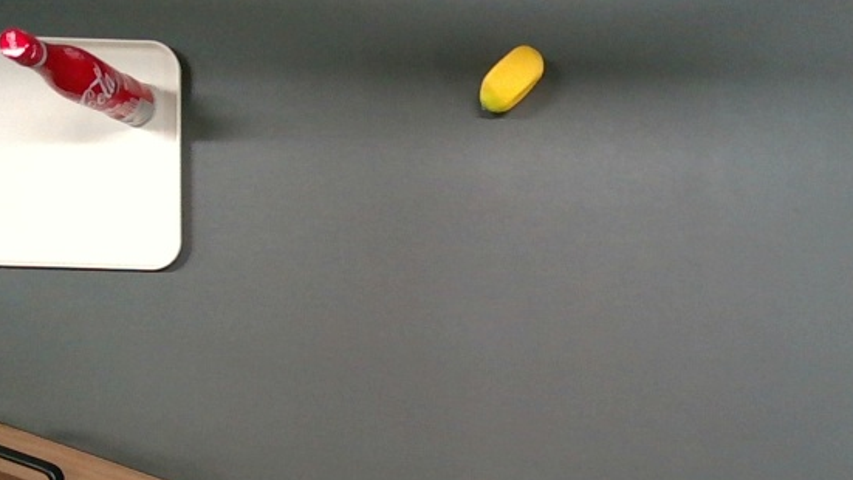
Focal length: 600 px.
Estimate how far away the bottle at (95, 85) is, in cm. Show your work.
Actual size ≈ 17.5 cm
Edge pixels: (3, 33), (151, 117)
Apparent size = √((151 − 3)² + (117 − 33)²) = 170 px
Distance = focal length × actual size ÷ apparent size = 600 × 17.5 ÷ 170 = 61.8 cm
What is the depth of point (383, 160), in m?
0.712
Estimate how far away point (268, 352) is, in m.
0.728
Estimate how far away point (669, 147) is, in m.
0.714
